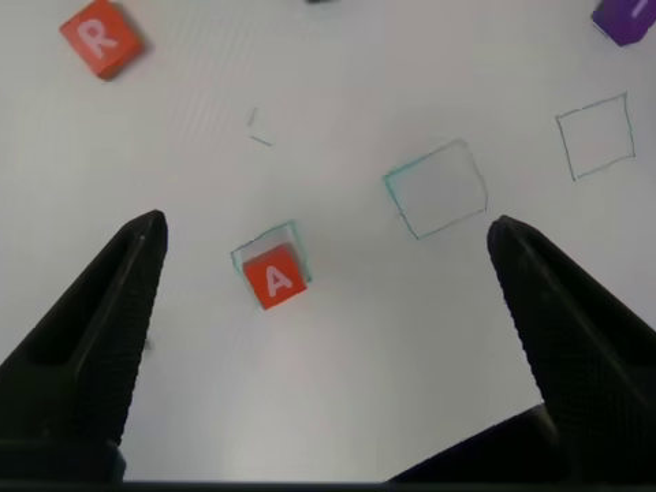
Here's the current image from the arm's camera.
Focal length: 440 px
How much depth separates the spot at pixel (533, 349) from the spot at pixel (597, 34)? Tell me briefly. -> The spot at pixel (597, 34) is 190 mm farther back.
Would you say the spot at pixel (403, 330) or the spot at pixel (84, 233) is farther from the camera? Tell me briefly. -> It would be the spot at pixel (403, 330).
Quick one: depth of the spot at pixel (457, 192)? Tell me briefly. -> Its depth is about 295 mm.
depth of the spot at pixel (525, 274)
Tell me briefly. -> Its depth is about 110 mm.
How far from the spot at pixel (58, 43) is the spot at pixel (597, 34)? Tell me briefly. -> Best guess: 327 mm.
Estimate how far from the lens the spot at pixel (58, 43) is. Tell me briefly. -> About 224 mm.
